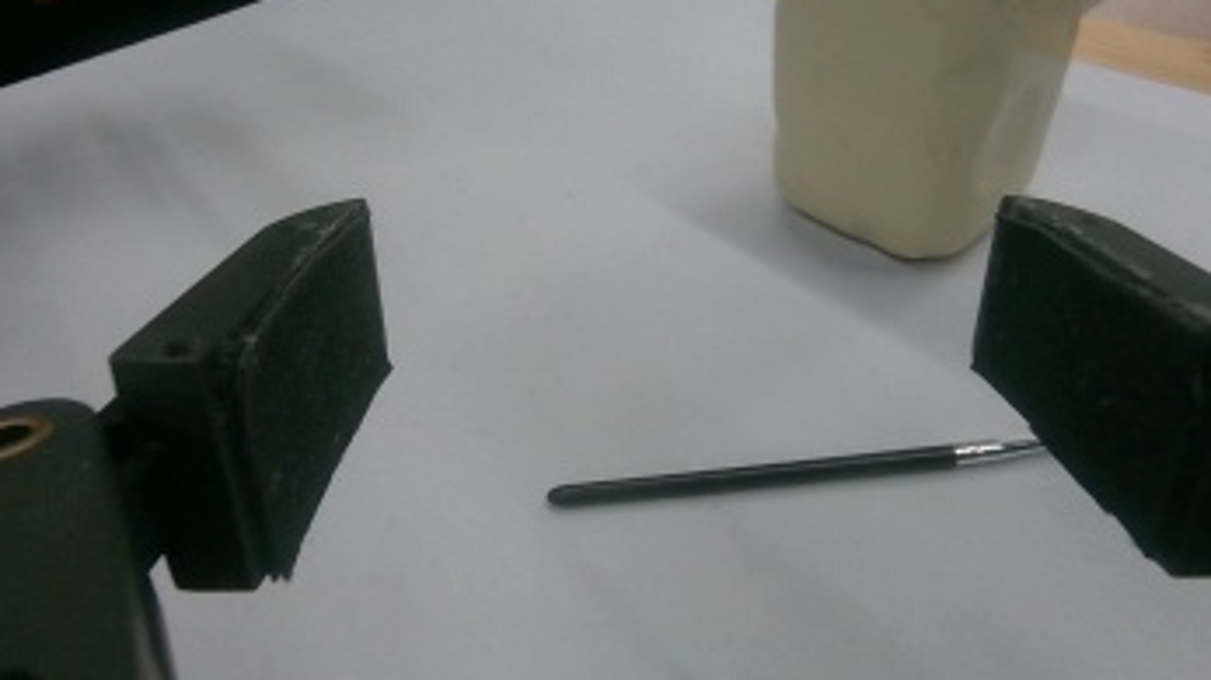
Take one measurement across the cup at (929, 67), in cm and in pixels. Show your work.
True span: about 9.3 cm
Edge pixels: (776, 59), (1062, 74)
Span in the image = sqrt((1062 - 776)^2 + (74 - 59)^2) = 286 px
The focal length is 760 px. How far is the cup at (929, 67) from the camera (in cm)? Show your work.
Depth = focal length * true span / span in the image = 760 * 9.3 / 286 = 24.7 cm
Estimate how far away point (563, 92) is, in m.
0.410
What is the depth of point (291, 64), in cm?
47.6
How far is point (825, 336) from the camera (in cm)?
25.2
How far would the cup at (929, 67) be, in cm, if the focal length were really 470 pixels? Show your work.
Depth = focal length * true span / span in the image = 470 * 9.3 / 286 = 15.3 cm
